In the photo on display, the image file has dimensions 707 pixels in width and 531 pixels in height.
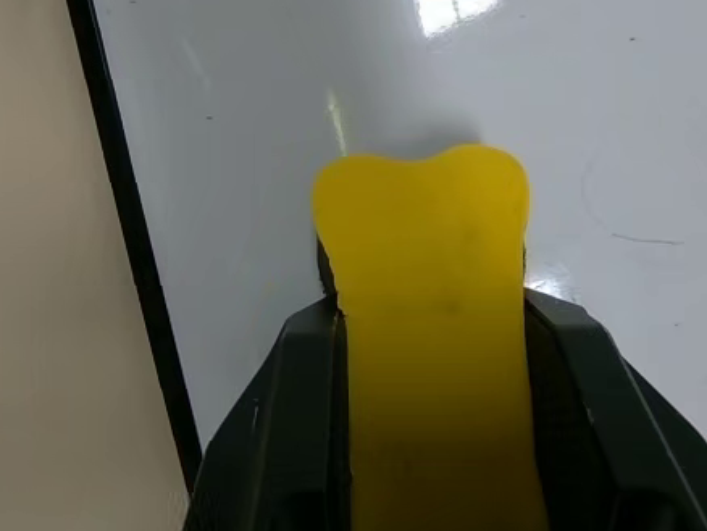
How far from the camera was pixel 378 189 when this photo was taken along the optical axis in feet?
0.29

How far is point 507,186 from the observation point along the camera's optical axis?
87mm

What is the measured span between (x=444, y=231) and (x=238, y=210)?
1.46 inches

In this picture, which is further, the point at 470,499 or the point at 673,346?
the point at 673,346

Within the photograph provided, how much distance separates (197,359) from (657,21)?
0.301 feet

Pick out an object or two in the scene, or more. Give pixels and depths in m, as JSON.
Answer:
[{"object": "small yellow eraser block", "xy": [428, 357], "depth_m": 0.082}]

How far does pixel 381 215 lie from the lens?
8.6 cm

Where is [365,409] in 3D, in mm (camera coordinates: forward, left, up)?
(81, -2, -18)

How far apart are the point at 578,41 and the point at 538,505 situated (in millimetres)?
70

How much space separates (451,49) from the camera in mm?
102

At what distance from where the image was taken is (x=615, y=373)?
0.07 metres

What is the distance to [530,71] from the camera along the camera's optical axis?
10.1cm

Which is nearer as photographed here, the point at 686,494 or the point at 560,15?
the point at 686,494

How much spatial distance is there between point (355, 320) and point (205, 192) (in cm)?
3.7

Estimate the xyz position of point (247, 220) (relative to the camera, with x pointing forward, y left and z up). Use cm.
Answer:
(10.5, 1.7, 0.7)

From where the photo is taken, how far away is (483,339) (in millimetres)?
82

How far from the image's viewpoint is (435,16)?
0.331ft

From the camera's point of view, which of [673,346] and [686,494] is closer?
[686,494]
